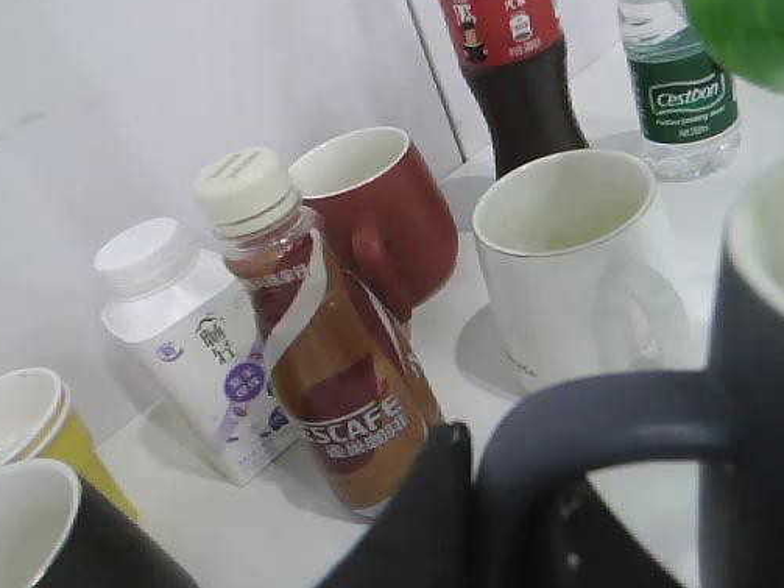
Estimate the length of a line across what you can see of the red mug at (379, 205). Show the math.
Real span: about 11.3 cm
Endpoints: (336, 137), (435, 294)
Span in pixels = sqrt((435 - 336)^2 + (294 - 137)^2) = 186 px
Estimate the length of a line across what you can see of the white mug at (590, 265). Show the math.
Real span: about 8.0 cm
Endpoints: (487, 287), (673, 249)
Span in pixels = sqrt((673 - 487)^2 + (287 - 249)^2) = 190 px
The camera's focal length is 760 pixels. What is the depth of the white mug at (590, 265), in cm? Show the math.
Depth = focal length * real span / span in pixels = 760 * 8.0 / 190 = 32.0 cm
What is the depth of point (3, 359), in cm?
38.8
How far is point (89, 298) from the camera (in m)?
0.41
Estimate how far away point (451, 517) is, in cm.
8.9
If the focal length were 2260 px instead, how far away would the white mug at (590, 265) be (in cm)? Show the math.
Depth = focal length * real span / span in pixels = 2260 * 8.0 / 190 = 95.2 cm
